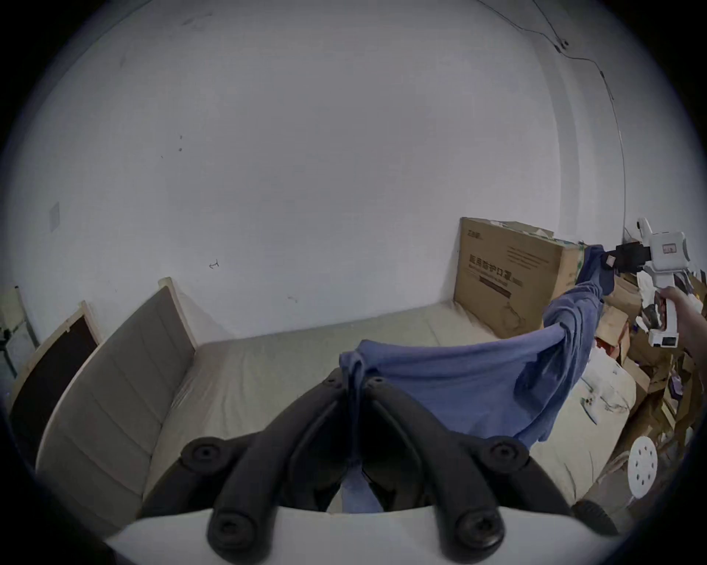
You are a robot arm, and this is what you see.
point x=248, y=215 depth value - 771 mm
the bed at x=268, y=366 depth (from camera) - 767 mm
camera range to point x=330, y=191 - 822 mm
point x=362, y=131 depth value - 747 mm
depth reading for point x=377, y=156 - 806 mm
